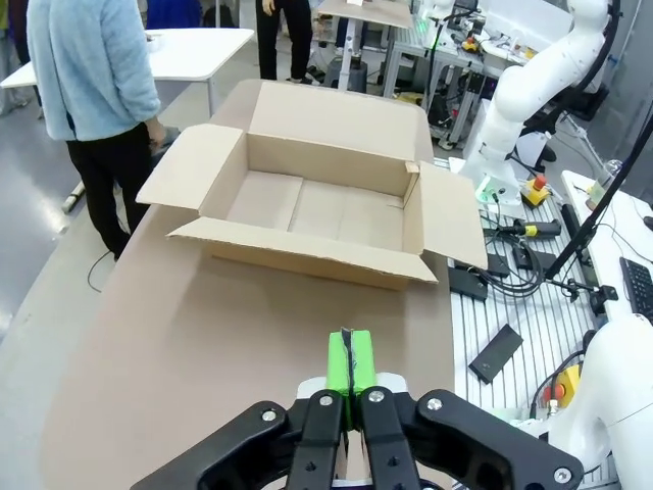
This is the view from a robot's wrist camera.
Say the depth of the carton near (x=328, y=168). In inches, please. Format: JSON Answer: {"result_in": 29.9}
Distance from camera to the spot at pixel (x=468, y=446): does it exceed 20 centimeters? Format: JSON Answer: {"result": false}
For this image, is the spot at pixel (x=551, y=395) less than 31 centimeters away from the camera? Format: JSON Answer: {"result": false}
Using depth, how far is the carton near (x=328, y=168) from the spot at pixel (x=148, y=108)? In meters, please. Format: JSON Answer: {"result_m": 0.585}
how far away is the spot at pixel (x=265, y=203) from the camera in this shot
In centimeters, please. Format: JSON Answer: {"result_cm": 72.5}
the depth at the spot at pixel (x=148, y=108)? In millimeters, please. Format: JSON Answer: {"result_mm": 922}
